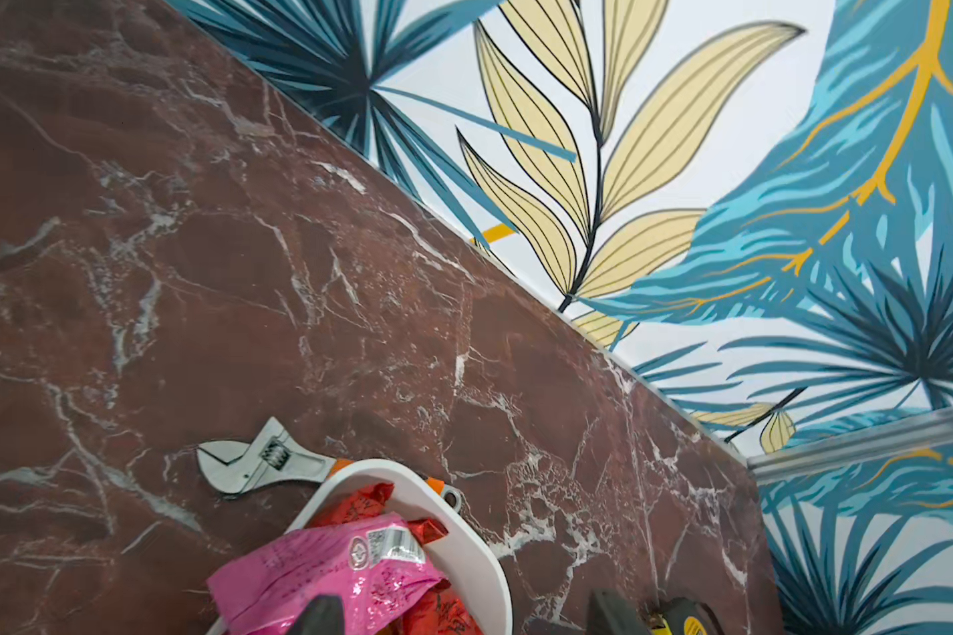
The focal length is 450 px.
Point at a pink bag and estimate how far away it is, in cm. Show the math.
Pixel: (365, 563)
Endpoints: (217, 605), (432, 566)
Apparent span = √((432 − 217)² + (605 − 566)²) = 219 px
True span ≈ 11.1 cm
Depth = focal length × true span ÷ apparent span = 450 × 11.1 ÷ 219 = 22.8 cm
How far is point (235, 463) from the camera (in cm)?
28.7
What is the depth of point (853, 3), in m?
0.354
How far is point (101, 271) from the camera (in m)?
0.294
